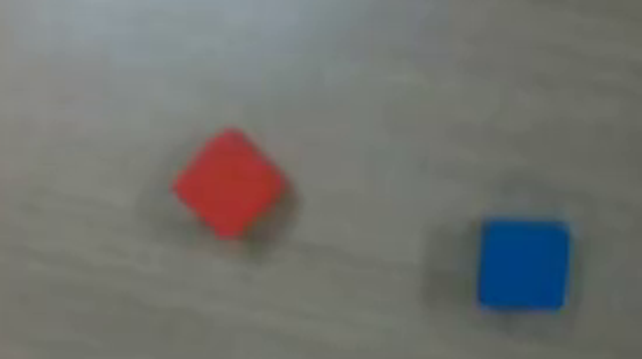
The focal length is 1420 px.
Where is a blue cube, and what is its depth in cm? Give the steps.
Pixel: (524, 255)
Endpoints: (479, 264), (568, 264)
Span in pixels = 568 − 479 = 89 px
Real span ≈ 2.6 cm
Distance = focal length × real span / span in pixels = 1420 × 2.6 / 89 = 41.5 cm
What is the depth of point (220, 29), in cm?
45.1
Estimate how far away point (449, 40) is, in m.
0.444
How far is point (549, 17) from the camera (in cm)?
43.9
